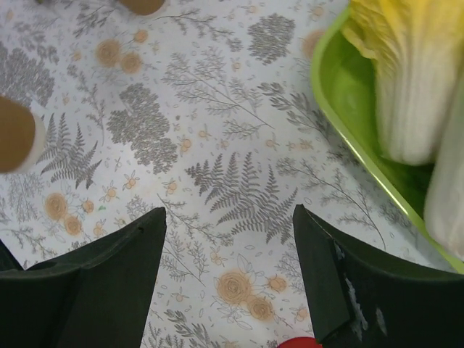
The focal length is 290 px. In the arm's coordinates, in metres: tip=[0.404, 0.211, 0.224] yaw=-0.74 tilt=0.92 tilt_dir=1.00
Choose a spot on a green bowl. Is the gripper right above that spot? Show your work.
Green bowl: at (342, 74)
Spot straight below the gripper: (269, 198)
Error right in the picture ≈ 0.086 m
Error up in the picture ≈ 0.143 m
Picture right, in the arm's axes = (cos(yaw), sin(yaw)) = (cos(-0.74), sin(-0.74)) = (0.738, -0.674)
Picture up, in the arm's axes = (-sin(yaw), cos(yaw)) = (0.674, 0.738)
Move = error right × picture right + error up × picture up = 0.086 × (0.738, -0.674) + 0.143 × (0.674, 0.738) = (0.160, 0.048) m
Target = tip + move = (0.404, 0.211) + (0.160, 0.048) = (0.564, 0.259) m
Distance to move = √(0.160² + 0.048²) = 0.167 m
Lined up (within 0.02 m)? 0.167 ≥ 0.02, so no
